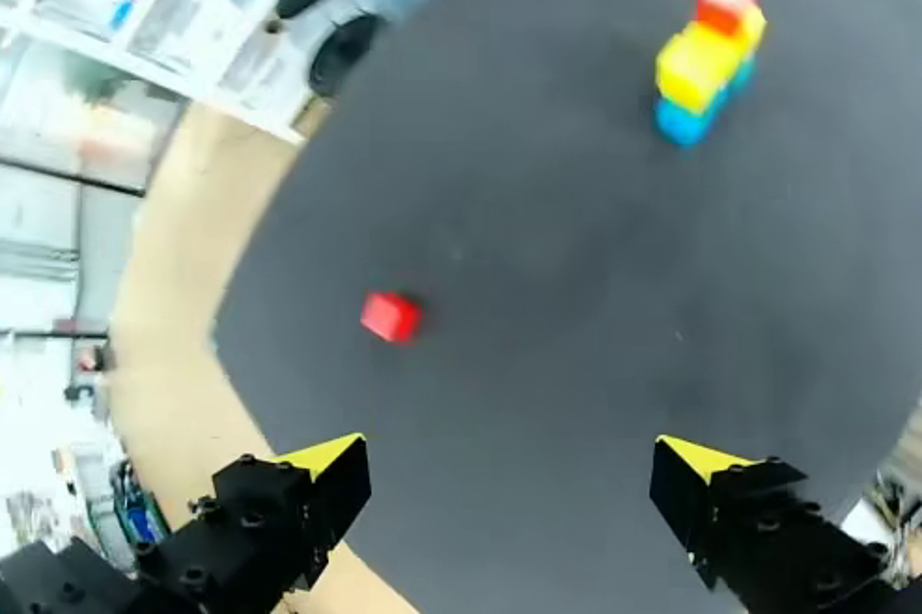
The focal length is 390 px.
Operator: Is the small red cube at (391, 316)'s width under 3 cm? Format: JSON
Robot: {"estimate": false}
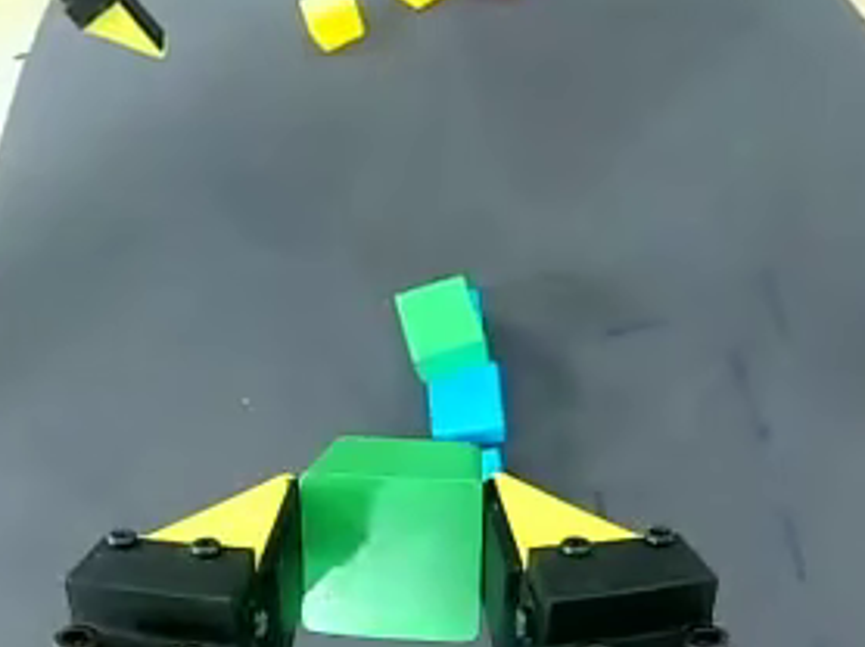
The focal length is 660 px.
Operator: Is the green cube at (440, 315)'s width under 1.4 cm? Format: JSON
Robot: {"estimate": false}
